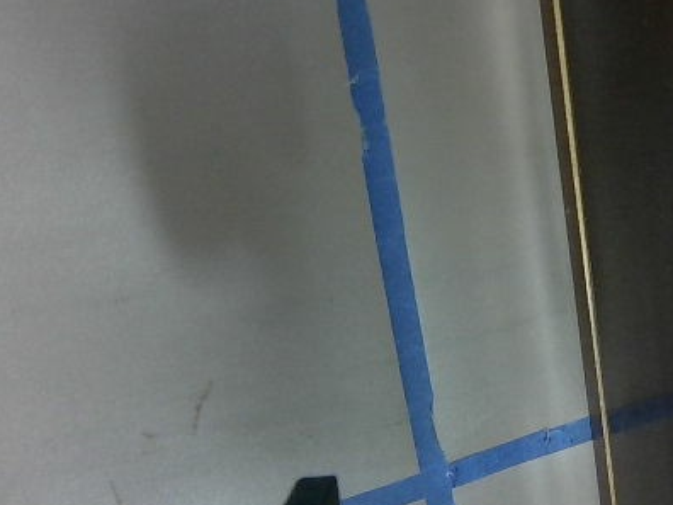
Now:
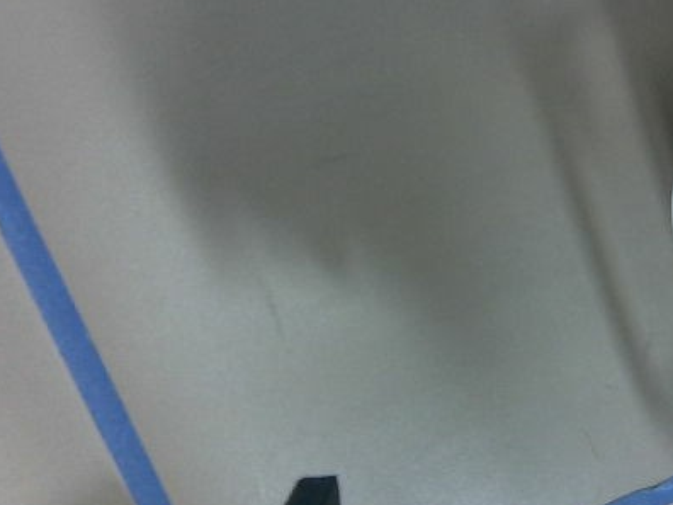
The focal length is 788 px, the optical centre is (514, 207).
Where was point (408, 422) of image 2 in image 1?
out of view
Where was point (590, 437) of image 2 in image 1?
[117, 490]
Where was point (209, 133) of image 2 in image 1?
out of view
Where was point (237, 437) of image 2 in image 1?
out of view
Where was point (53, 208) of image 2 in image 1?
out of view
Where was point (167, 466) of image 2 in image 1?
out of view
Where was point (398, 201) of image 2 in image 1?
out of view
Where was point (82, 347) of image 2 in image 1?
out of view
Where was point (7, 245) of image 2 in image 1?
out of view
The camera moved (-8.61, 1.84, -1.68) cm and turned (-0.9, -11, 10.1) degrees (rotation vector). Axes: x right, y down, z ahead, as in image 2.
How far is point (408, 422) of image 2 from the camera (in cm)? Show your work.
Match in image 1: out of view, so can't triangulate
Depth ≈ 27.1 cm
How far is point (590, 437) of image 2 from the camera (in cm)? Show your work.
Match in image 1: (117, 490)
Lens distortion: small
Without the rotation = (117, 490) rotated by (0.9, 11, -10.1) degrees = (342, 506)
Shift in x = 342 - 590 = -248 px
Pixels from centre = 342 - 514 = -172 px
Depth = (focal length * move right - pixels from centre * move ahead) / shift = (788 * (-8.61) - (-172) * (-1.68)) / (-248) = (-6784.68 - 288.96) / (-248) = -7073.64 / (-248) = 28.5 cm
